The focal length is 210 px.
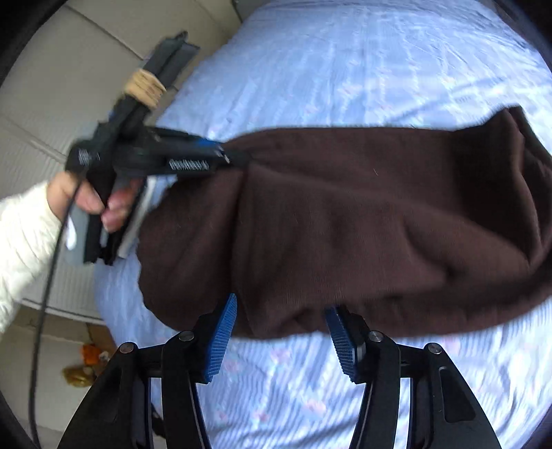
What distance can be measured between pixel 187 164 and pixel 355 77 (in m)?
0.291

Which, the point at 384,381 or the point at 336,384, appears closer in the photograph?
the point at 384,381

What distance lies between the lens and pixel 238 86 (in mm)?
402

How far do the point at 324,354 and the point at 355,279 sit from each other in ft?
0.314

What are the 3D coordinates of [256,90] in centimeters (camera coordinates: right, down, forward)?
(-4.6, -29.4, 35.2)

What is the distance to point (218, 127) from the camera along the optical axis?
1.203 ft

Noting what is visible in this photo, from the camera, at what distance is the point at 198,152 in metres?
0.139

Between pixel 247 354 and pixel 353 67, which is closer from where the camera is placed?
pixel 247 354

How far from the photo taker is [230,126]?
1.132 ft

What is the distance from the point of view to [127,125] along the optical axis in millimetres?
93

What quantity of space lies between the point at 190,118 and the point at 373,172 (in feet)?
1.683

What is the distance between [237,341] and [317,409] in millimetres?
114

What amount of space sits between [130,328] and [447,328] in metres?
0.546

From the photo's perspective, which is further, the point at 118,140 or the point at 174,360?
the point at 118,140

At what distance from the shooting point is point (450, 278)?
0.115 meters

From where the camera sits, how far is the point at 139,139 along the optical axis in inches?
4.08

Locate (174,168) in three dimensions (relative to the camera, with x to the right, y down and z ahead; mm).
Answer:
(-72, -47, 128)

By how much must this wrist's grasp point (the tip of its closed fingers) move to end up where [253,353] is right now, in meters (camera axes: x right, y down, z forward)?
(-0.029, 0.086, 0.071)

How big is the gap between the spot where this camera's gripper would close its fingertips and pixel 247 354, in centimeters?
12.1

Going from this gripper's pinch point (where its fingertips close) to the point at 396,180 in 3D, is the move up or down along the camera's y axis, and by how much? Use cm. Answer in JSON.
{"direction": "up", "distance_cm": 8.6}

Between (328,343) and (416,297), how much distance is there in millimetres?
88

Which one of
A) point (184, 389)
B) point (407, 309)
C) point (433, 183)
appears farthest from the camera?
point (433, 183)

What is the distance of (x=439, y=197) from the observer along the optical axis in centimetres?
14.3

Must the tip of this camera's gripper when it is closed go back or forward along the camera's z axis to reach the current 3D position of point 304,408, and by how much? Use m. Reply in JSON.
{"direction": "forward", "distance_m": 0.029}

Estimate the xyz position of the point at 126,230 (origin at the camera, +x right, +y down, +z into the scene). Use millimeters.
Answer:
(-354, -16, 401)

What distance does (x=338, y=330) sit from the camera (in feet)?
0.274

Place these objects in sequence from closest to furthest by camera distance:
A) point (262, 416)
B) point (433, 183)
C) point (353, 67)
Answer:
point (433, 183) → point (262, 416) → point (353, 67)
